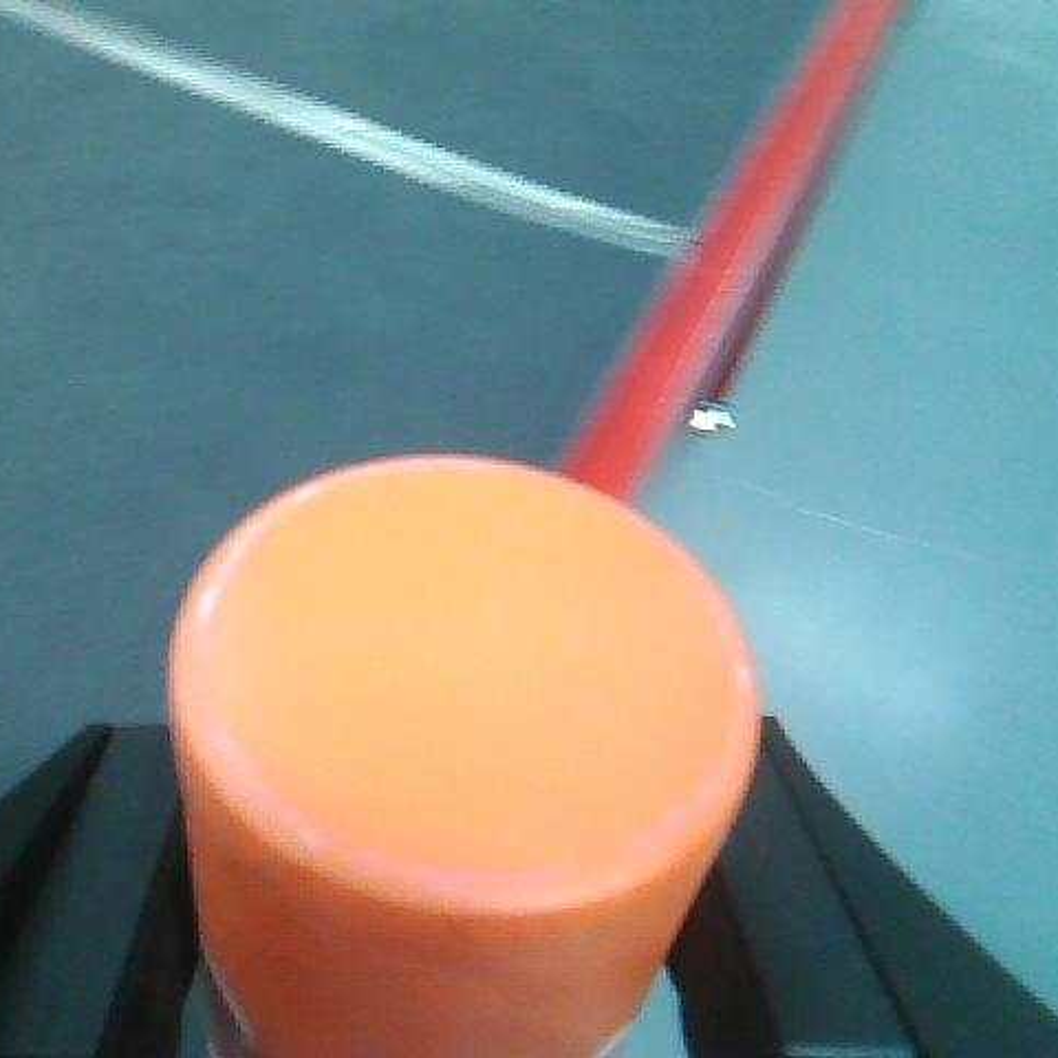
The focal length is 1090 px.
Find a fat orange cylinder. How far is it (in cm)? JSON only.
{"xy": [459, 662], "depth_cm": 9.0}
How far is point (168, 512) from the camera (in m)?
0.483
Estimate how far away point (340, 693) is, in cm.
8.6
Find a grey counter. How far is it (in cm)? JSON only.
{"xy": [65, 395], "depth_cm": 53.0}
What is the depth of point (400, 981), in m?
0.079
